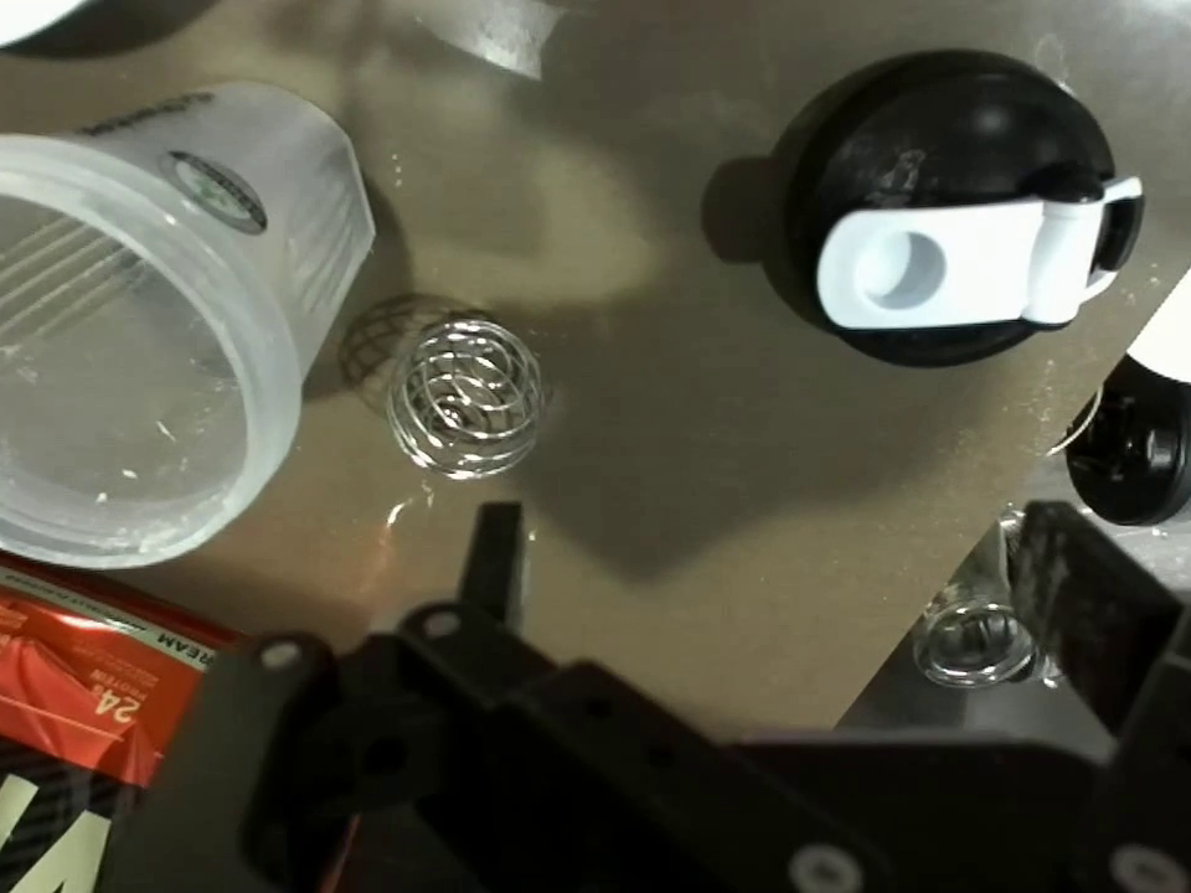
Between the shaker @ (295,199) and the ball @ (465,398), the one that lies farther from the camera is the ball.
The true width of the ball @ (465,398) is 55 mm.
